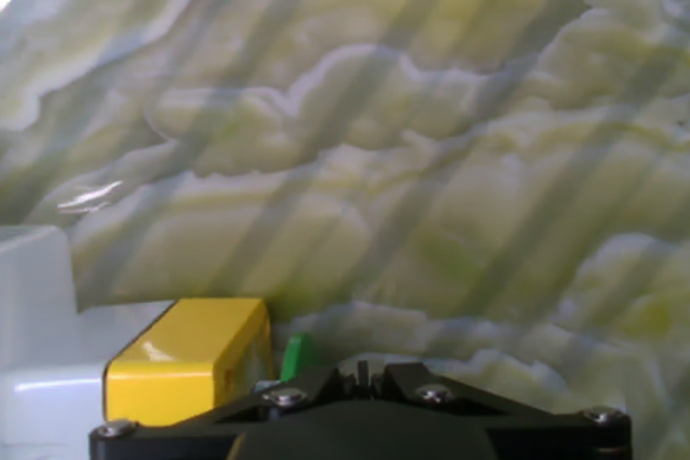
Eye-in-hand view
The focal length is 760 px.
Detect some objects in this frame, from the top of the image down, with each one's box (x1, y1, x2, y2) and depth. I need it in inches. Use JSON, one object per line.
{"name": "yellow box", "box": [105, 299, 274, 426], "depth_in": 8.7}
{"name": "green plastic object", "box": [281, 333, 320, 382], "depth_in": 9.8}

